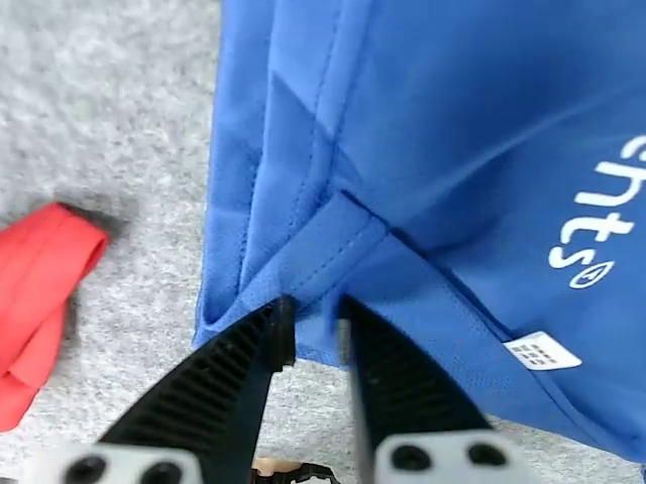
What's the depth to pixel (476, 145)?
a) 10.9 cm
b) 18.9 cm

a

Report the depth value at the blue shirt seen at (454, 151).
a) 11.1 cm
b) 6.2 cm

a

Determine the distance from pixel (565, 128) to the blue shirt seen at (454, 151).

2.5 cm

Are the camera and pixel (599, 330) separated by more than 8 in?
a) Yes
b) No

b

